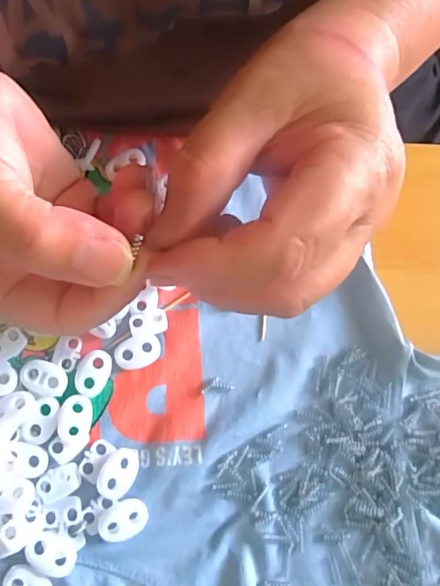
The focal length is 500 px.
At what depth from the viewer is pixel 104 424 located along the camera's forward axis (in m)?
0.23

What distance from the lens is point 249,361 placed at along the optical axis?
255 mm

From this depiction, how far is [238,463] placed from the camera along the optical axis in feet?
0.79

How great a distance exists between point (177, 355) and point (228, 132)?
12.4 cm

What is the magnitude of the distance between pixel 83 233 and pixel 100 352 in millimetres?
105

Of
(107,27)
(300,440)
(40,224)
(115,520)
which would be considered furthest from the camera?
(300,440)

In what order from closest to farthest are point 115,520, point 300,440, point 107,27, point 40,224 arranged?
point 40,224, point 107,27, point 115,520, point 300,440

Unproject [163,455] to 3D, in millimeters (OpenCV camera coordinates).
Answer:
(-28, 75, 234)

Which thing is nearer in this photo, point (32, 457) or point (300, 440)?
point (32, 457)

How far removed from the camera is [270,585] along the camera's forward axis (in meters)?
0.23

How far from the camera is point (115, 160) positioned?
25.8 cm

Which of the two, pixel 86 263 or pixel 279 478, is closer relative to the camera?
pixel 86 263

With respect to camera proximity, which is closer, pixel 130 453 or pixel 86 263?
pixel 86 263

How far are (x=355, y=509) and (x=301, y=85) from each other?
7.37 inches

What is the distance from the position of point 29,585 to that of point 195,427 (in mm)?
98

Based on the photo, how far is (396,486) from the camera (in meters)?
0.25

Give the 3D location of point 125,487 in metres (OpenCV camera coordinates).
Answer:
(-0.044, 0.087, 0.225)

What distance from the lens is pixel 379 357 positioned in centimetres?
26.1

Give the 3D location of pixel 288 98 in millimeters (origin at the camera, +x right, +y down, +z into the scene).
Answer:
(20, -61, 160)

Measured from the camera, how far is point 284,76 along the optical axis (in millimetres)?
161

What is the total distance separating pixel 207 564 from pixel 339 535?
2.42 inches

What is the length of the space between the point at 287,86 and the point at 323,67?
0.043 ft

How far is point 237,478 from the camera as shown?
240 millimetres
